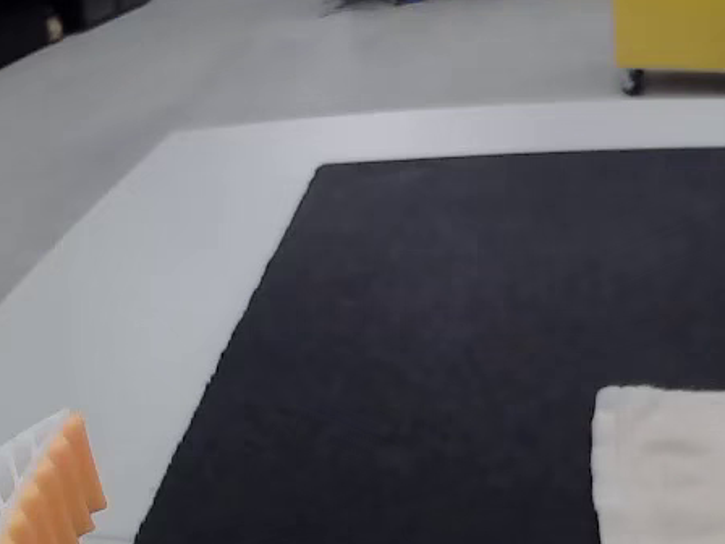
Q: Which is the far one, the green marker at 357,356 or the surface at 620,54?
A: No green marker in this image.
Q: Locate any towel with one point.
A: 693,535
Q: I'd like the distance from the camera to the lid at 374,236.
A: Can't see any lid.
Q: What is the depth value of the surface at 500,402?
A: 1.6 ft.
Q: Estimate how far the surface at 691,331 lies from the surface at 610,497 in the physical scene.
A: 0.6 ft.
